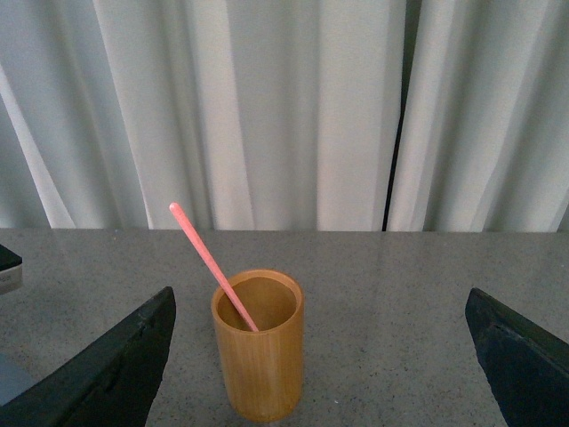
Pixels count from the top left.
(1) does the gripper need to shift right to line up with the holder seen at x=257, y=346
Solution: Nope.
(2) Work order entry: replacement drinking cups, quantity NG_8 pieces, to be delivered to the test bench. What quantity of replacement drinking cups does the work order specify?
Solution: NG_8 pieces
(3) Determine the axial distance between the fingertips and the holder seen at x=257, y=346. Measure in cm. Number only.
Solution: 11.7
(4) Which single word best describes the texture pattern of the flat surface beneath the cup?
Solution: Speckled
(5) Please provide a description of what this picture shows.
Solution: A brown cup holding a slender pink stick stands on a dark grey surface in front of a pale curtain, with black gripper fingers visible at the edges.
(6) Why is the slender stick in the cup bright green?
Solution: The stick is pink rather than green.
